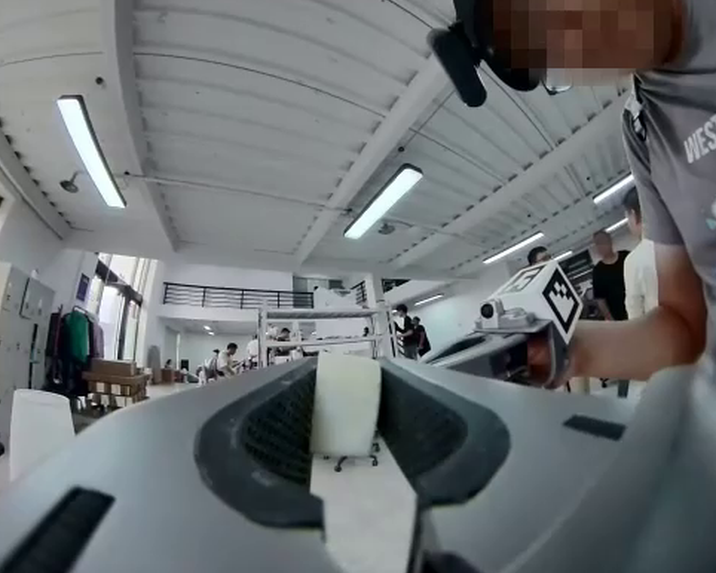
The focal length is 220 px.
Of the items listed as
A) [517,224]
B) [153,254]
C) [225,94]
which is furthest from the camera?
[517,224]

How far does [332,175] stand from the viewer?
2044 mm

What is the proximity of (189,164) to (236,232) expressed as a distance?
1.30 meters

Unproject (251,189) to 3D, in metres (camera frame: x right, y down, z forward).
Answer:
(-1.106, -0.994, 2.040)

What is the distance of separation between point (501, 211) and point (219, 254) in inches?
175.84

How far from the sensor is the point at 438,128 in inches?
63.30

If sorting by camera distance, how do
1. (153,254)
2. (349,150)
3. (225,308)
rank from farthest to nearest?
1. (225,308)
2. (153,254)
3. (349,150)

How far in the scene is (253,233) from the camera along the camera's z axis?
113.61 inches

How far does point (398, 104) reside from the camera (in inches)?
52.30

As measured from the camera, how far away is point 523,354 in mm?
184

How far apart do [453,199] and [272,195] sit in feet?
7.43

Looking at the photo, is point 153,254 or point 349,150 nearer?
point 349,150

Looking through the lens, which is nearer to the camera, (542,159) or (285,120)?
(285,120)

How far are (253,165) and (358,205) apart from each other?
1.30 m

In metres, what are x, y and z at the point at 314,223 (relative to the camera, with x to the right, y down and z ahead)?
(-0.578, -0.830, 2.844)

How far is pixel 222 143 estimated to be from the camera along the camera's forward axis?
142.4 cm

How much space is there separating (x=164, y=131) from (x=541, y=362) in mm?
2336

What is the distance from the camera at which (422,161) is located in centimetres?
198.3

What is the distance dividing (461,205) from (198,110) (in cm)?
315.2

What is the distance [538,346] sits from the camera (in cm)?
18.0

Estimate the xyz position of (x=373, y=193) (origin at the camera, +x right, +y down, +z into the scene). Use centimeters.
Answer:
(18.7, -104.9, 240.6)

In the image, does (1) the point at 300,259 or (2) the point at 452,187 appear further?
(1) the point at 300,259

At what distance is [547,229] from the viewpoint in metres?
3.78
